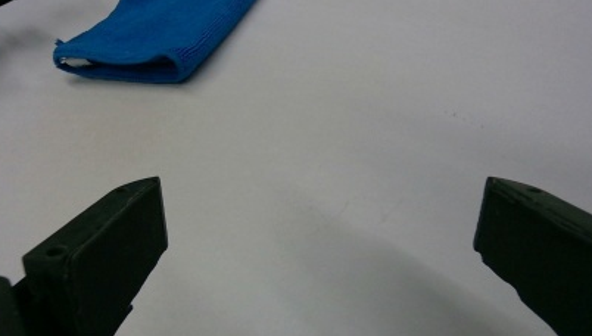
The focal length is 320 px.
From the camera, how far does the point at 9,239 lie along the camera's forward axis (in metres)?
0.19

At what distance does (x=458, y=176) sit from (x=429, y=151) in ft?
0.06

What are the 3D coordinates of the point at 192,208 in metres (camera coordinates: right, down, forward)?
(-0.056, 0.022, 0.173)

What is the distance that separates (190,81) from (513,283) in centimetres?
23.5

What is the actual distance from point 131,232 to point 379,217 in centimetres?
10.7

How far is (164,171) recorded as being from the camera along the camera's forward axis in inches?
7.62

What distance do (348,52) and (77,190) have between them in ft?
0.67

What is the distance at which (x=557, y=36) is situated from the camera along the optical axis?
195mm

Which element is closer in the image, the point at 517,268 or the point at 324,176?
the point at 517,268

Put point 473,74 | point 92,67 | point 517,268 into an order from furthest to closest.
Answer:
point 92,67, point 473,74, point 517,268

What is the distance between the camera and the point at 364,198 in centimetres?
15.6

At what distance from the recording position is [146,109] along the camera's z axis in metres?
0.24

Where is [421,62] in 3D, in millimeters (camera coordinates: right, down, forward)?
(81, -68, 206)

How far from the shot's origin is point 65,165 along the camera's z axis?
217 millimetres

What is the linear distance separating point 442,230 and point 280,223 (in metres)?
0.07

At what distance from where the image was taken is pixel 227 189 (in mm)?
176

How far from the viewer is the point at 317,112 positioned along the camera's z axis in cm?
19.8

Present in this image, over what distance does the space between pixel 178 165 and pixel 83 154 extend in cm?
8.2

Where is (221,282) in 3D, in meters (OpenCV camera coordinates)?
(-0.034, 0.052, 0.144)

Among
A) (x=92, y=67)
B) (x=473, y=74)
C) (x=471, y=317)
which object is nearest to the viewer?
(x=471, y=317)

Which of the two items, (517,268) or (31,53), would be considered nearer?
(517,268)

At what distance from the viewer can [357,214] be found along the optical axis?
0.15 meters

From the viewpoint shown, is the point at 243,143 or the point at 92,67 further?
the point at 92,67
